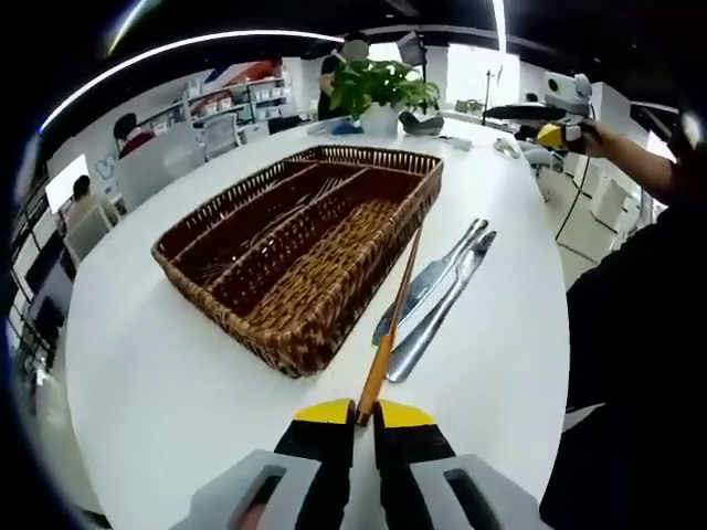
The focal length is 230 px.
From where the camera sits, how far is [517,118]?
255mm

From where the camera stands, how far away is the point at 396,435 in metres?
0.073

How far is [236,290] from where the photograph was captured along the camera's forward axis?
0.539ft

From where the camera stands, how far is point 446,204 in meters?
0.306

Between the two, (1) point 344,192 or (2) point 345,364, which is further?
(1) point 344,192

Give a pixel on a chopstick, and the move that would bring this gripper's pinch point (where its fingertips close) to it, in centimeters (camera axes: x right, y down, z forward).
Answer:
[389, 338], offset (1.9, -1.3, 4.0)

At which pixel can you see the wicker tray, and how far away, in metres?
[298,237], 0.213 metres

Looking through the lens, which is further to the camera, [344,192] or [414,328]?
[344,192]

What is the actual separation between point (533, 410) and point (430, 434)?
0.360ft

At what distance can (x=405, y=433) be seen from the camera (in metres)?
0.075

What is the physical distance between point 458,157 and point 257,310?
0.577 metres

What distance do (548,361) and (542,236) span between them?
0.202 meters

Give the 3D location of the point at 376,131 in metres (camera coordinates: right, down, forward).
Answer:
(0.033, -0.537, 0.685)

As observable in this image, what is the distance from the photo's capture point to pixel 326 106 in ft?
3.847

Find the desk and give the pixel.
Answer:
(166, 388)

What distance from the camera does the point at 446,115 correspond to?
7.578ft

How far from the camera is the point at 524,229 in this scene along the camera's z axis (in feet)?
0.877

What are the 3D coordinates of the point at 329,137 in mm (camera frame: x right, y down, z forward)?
(-131, -529, 702)

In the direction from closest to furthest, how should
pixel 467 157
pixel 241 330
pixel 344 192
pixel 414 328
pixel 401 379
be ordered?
pixel 241 330, pixel 401 379, pixel 414 328, pixel 344 192, pixel 467 157

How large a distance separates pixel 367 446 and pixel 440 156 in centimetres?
59.5
